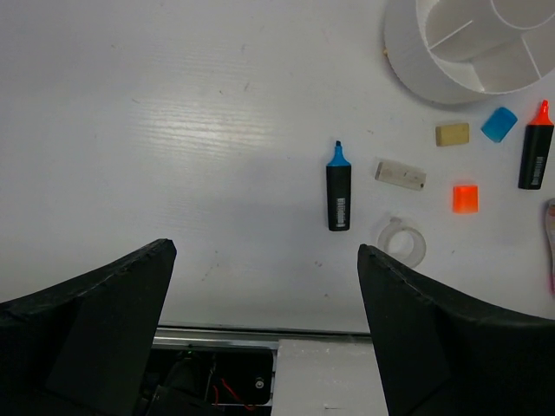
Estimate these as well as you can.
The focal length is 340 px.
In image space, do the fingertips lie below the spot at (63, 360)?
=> no
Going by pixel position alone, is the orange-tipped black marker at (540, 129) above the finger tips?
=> yes
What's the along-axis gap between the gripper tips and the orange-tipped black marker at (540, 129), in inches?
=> 9.0 in
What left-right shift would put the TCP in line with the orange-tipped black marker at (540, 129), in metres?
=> 0.297 m to the right
